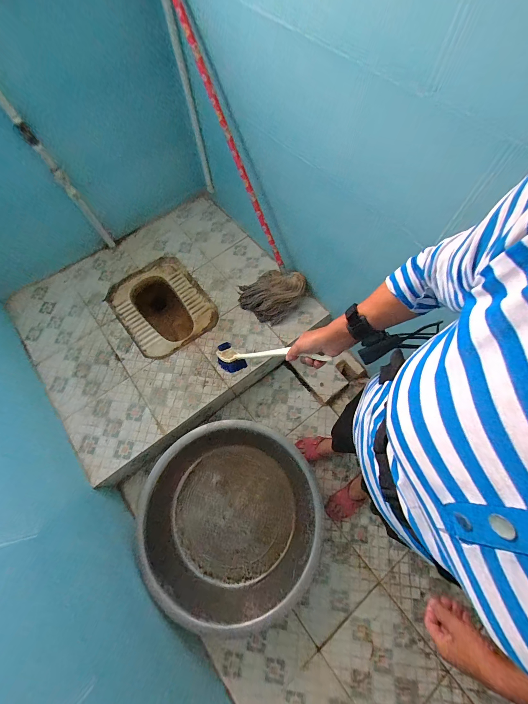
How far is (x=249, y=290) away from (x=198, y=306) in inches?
10.08

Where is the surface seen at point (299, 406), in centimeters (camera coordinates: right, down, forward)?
(16.1, 24.4, 126.2)

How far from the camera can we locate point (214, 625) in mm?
868

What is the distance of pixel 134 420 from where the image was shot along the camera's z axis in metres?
1.093

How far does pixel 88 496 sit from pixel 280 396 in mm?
796

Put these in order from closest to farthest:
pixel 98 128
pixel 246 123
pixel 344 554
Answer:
pixel 246 123 → pixel 344 554 → pixel 98 128

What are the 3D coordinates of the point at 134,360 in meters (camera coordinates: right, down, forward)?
(-0.551, 0.035, 1.191)

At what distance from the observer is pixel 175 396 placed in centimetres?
112.7

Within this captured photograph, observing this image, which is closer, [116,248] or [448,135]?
[448,135]

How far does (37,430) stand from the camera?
0.993 metres

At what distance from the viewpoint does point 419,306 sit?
39.7 centimetres

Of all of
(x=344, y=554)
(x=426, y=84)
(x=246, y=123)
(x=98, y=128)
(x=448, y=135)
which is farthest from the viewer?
(x=98, y=128)

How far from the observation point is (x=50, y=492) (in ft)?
2.799

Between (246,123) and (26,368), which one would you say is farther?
(26,368)

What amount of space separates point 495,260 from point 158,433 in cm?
111.2

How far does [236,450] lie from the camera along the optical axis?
1.182 metres

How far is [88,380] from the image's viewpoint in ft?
3.814

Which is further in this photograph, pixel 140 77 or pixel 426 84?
pixel 140 77

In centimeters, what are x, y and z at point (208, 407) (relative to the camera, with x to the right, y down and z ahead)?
(-22.3, 22.1, 112.7)

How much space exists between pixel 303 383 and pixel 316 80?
1004 millimetres

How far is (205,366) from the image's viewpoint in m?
1.187

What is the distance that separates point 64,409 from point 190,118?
49.36 inches

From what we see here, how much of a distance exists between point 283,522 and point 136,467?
0.621m
